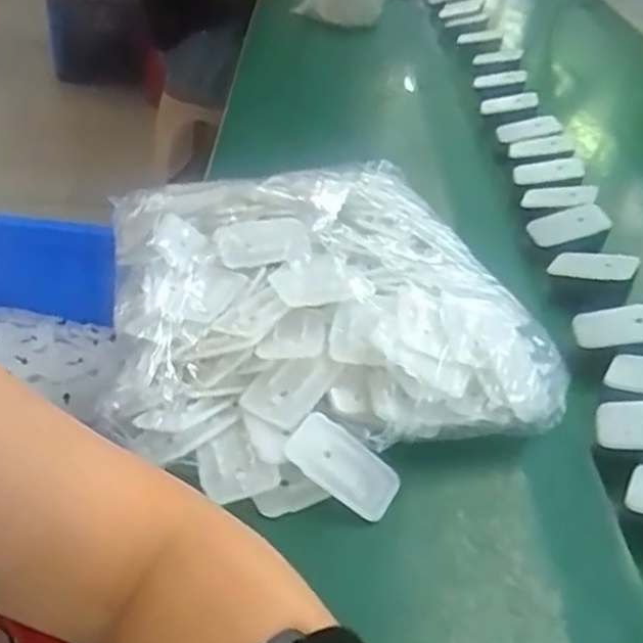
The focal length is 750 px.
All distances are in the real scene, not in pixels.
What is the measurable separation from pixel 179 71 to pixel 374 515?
1287 millimetres

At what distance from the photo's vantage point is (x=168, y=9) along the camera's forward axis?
1.443m

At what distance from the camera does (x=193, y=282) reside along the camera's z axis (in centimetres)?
52.3

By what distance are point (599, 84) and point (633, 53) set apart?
0.265ft

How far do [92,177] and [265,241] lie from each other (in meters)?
1.842

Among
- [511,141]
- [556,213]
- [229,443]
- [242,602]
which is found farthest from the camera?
[511,141]

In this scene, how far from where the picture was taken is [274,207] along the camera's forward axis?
596mm

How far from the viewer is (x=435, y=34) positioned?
1.178 meters

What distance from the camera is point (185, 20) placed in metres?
1.416

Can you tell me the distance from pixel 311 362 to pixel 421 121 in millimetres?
626

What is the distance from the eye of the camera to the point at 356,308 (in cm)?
49.1

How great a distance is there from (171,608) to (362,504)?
0.581 ft

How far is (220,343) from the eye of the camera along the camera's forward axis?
0.485 m

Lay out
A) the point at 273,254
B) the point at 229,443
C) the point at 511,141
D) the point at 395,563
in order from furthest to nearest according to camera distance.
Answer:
the point at 511,141 → the point at 273,254 → the point at 229,443 → the point at 395,563

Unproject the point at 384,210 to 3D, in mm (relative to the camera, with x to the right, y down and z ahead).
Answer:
(51, -89, 603)

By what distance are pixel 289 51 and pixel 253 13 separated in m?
0.092

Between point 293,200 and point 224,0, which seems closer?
point 293,200

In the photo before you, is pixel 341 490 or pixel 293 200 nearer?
pixel 341 490

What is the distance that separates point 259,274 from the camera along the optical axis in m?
0.550

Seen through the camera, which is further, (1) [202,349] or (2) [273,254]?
(2) [273,254]

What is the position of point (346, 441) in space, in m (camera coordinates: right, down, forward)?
(0.015, 0.072, 0.449)

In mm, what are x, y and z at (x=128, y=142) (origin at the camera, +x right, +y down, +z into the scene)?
(-561, -518, 2190)

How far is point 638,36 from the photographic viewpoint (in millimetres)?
1160
